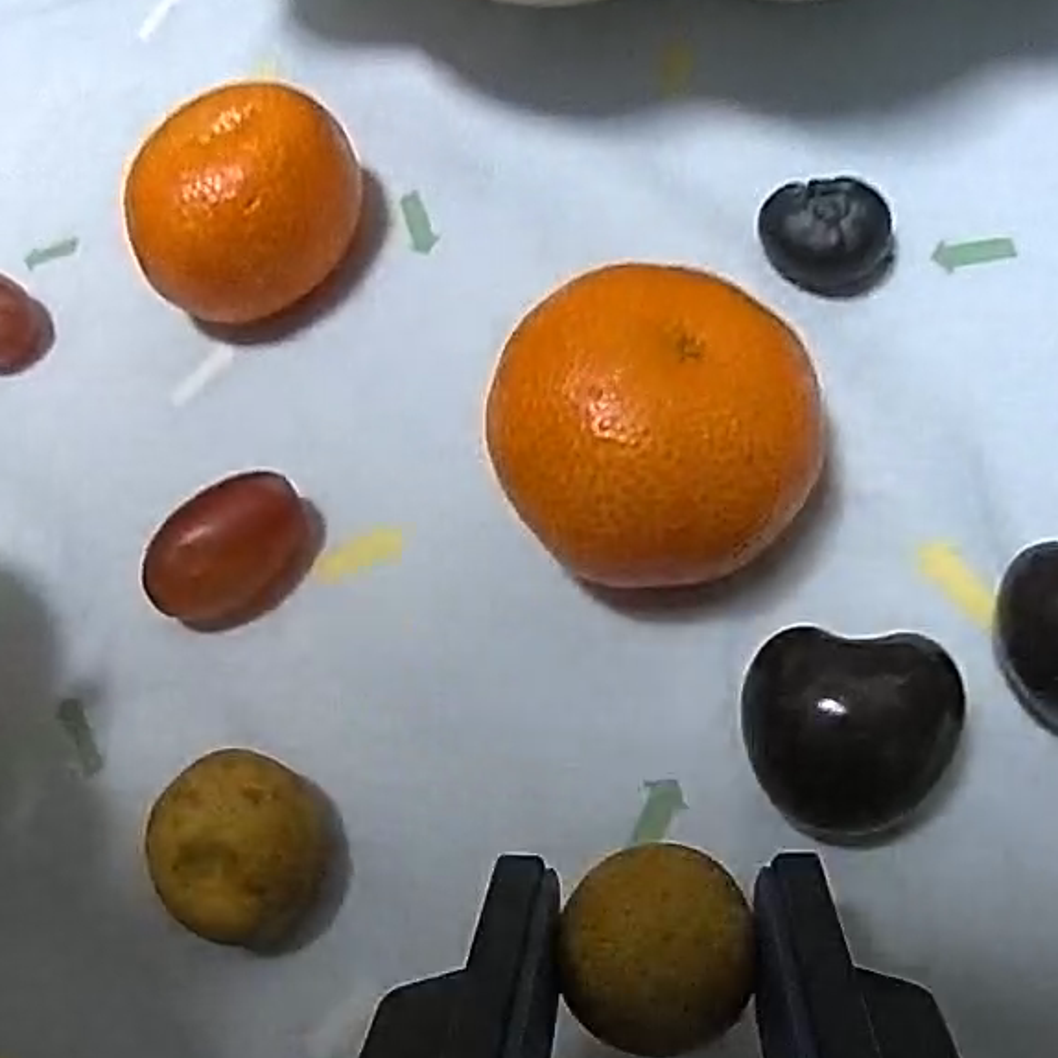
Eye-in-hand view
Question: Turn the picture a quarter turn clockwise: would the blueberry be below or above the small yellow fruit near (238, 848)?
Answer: below

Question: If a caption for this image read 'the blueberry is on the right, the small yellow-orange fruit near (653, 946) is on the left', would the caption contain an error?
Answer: no

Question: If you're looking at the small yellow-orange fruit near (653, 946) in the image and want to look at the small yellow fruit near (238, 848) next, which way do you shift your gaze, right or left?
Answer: left

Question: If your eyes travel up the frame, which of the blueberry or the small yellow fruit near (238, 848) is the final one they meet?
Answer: the blueberry

